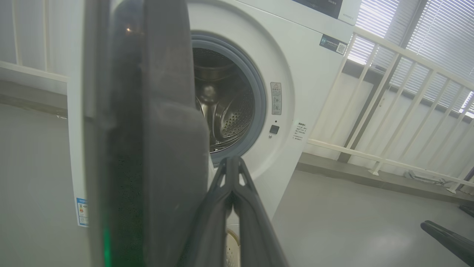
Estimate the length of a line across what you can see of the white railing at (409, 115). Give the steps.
Real size ~ 88.4 cm
Edge pixels: (390, 164), (432, 63)
Apparent size = sqrt((432 - 390)**2 + (164 - 63)**2) = 109 px
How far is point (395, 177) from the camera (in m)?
1.71
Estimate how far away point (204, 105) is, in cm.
78.6
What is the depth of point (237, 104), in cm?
80.7
